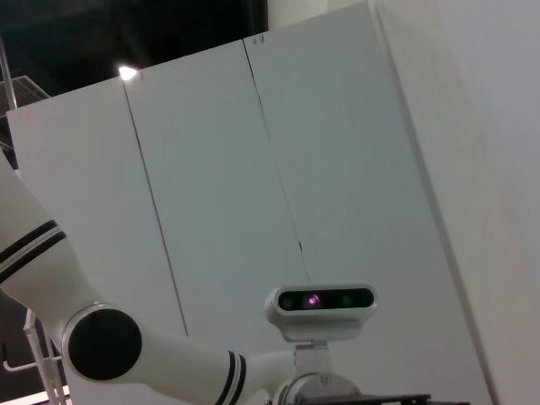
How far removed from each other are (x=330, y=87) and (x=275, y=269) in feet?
1.692

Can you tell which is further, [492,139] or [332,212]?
[332,212]

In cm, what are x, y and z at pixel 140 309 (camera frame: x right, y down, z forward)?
(-33.3, 27.7, 143.4)

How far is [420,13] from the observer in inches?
47.07

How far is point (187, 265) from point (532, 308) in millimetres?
824

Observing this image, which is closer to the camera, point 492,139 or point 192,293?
point 492,139

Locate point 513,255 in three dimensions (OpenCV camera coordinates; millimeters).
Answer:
(451, 99, 1026)

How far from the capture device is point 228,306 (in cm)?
142.0

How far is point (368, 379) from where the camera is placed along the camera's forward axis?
134.3 centimetres

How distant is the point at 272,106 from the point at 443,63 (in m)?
0.513

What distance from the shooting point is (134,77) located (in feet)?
5.099

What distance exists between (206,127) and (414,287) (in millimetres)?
692

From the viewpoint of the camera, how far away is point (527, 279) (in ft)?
3.256

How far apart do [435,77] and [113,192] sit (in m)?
0.865

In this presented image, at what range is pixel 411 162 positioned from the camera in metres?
1.438

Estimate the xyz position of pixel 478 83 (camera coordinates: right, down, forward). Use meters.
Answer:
(0.375, -0.215, 0.999)

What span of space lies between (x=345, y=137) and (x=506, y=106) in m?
0.588

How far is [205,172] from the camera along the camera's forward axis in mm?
1486

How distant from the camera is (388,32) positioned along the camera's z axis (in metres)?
1.453

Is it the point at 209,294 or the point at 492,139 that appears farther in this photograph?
the point at 209,294

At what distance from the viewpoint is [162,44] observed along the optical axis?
184.46 inches
